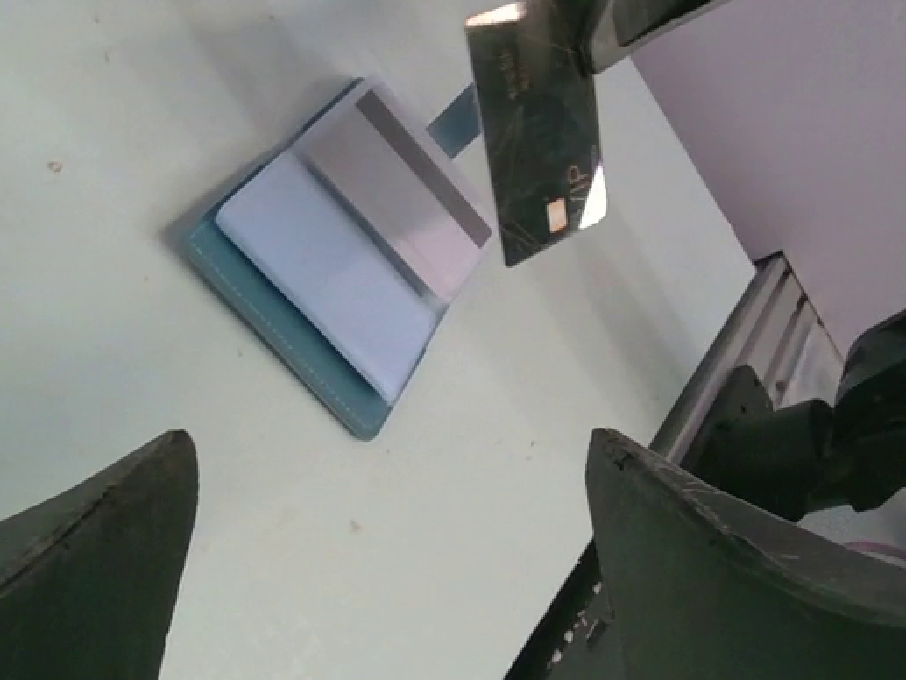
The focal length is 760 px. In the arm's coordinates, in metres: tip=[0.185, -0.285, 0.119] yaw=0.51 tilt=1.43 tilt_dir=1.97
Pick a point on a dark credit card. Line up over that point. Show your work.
Dark credit card: pixel (535, 146)
Where the gripper would land: (153, 558)
Gap right in the image ≈ 0.071 m
Gap up in the image ≈ 0.132 m
Image right, in the arm's axes = (cos(yaw), sin(yaw)) = (cos(0.51), sin(0.51)) = (0.873, 0.488)
Image up, in the arm's axes = (-sin(yaw), cos(yaw)) = (-0.488, 0.873)
Move = gap right × image right + gap up × image up = 0.071 × (0.873, 0.488) + 0.132 × (-0.488, 0.873) = (-0.002, 0.150) m
New position = tip + move = (0.185, -0.285) + (-0.002, 0.150) = (0.183, -0.135) m
Length of the move = √((-0.002)² + 0.150²) = 0.150 m
Lined up before the move (within 0.02 m)? 0.150 ≥ 0.02, so no
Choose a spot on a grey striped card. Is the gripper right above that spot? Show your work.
Grey striped card: pixel (396, 190)
Where the gripper would land: (153, 558)
Gap right in the image ≈ 0.073 m
Gap up in the image ≈ 0.168 m
Image right, in the arm's axes = (cos(yaw), sin(yaw)) = (cos(0.51), sin(0.51)) = (0.873, 0.488)
Image up, in the arm's axes = (-sin(yaw), cos(yaw)) = (-0.488, 0.873)
Move = gap right × image right + gap up × image up = 0.073 × (0.873, 0.488) + 0.168 × (-0.488, 0.873) = (-0.018, 0.182) m
New position = tip + move = (0.185, -0.285) + (-0.018, 0.182) = (0.167, -0.103) m
Length of the move = √((-0.018)² + 0.182²) = 0.183 m
Lined up (within 0.02 m)? 0.183 ≥ 0.02, so no
